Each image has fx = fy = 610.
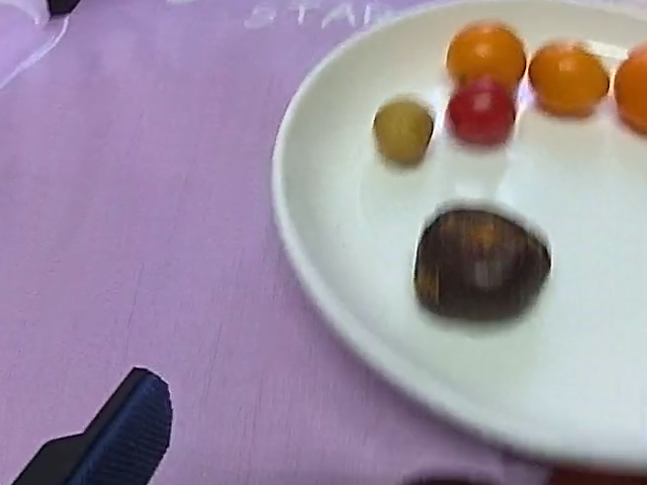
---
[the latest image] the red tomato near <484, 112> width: 0.03 metres.
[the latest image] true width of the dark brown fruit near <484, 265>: 0.05 metres.
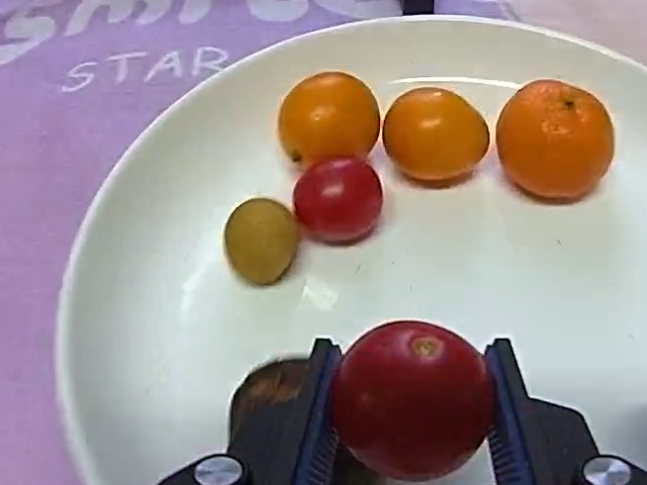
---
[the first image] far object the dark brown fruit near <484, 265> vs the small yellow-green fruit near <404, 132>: The small yellow-green fruit.
